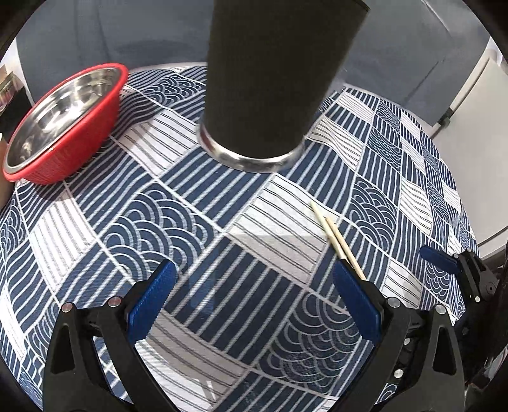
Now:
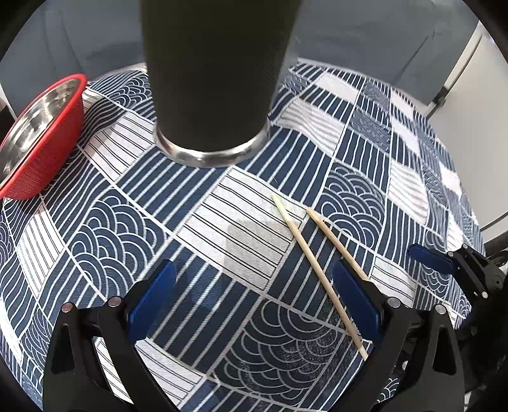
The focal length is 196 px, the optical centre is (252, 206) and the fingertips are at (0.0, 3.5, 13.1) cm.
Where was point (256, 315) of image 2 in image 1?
[299, 307]
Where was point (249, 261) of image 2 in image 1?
[293, 258]
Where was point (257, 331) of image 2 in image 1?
[299, 321]
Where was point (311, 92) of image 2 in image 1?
[335, 111]
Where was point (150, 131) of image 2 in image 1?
[192, 132]
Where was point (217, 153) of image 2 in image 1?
[261, 159]
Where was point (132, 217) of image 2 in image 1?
[180, 213]
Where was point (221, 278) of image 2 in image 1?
[269, 273]
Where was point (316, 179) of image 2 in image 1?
[344, 190]
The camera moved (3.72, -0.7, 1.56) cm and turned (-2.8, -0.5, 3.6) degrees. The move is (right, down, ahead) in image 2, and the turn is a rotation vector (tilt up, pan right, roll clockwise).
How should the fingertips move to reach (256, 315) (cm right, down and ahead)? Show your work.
Match in image 1: (299, 307)
Lens distortion: too large to triangulate
Depth by eye ≈ 11.5 cm
Right of the camera ≈ 0.2 cm
Down from the camera ≈ 7.2 cm
From the fingertips = (right, down, depth) − fingertips = (0.2, 7.2, 11.5) − (0.0, 3.5, 13.1) = (0.2, 3.7, -1.6) cm
Is that point where the fingertips would close? no
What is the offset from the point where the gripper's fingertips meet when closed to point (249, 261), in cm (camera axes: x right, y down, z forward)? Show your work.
Match in image 1: (293, 258)
Lens distortion: small
Corrected for the turn = (293, 258) rotated by (2.8, 0.5, -3.6) degrees = (297, 245)
Disparity in x = 297 − 249 = 48 px
Pixels from centre = 297 − 252 = 45 px
Depth = (focal length × move right − pixels from centre × move ahead) ÷ disparity = (196 × 3.72 − 45 × 1.56) ÷ 48 = (729.12 − 70.2) ÷ 48 = 658.92 ÷ 48 = 13.7 cm
Right of the camera = (x − centre x) × depth ÷ focal length = (249 − 252) × 13.7 ÷ 196 = -0.2 cm
Down from the camera = (y − centre y) × depth ÷ focal length = (261 − 206) × 13.7 ÷ 196 = 3.8 cm
From the fingertips = (right, down, depth) − fingertips = (-0.2, 3.8, 13.7) − (0.0, 3.5, 13.1) = (-0.2, 0.3, 0.6) cm
Is that point where the fingertips would close? maybe
